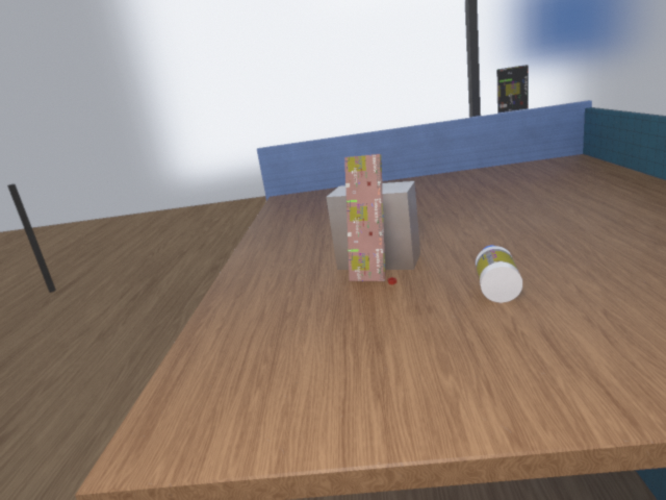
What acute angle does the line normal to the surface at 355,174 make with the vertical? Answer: 72°
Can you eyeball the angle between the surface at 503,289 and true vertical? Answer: 0°
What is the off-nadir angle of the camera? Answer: 70°
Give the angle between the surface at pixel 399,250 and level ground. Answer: 90°
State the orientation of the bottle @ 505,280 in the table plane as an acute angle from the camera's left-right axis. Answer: 79°
